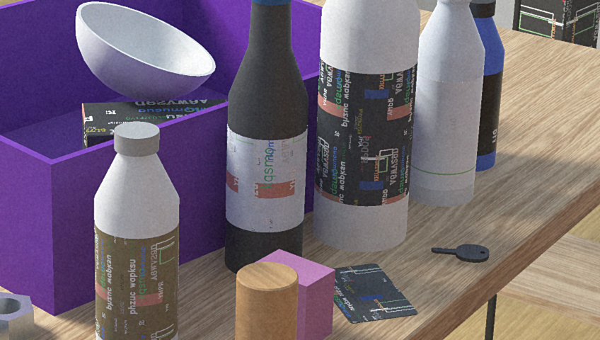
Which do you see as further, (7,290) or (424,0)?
(424,0)

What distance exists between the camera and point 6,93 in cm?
155.1

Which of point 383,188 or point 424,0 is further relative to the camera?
point 424,0

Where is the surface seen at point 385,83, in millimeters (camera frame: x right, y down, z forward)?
(65, -66, 1321)

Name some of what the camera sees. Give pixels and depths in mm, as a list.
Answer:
- card (368, 295): 1309 mm
- key (466, 253): 1374 mm

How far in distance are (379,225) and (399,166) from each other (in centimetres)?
5.0

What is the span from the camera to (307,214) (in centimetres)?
143.6

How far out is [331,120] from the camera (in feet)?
4.409

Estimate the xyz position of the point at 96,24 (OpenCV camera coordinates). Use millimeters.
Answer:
(-173, -124, 1483)

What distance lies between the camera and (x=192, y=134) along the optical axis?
51.56 inches

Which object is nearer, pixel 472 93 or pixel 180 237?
pixel 180 237

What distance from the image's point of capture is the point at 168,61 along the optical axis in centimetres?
150.3

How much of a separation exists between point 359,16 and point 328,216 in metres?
0.169

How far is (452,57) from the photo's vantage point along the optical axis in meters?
1.408

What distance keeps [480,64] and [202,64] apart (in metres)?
0.239

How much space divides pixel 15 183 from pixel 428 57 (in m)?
0.364

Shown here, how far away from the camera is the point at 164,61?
1504 millimetres

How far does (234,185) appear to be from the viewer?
4.290 ft
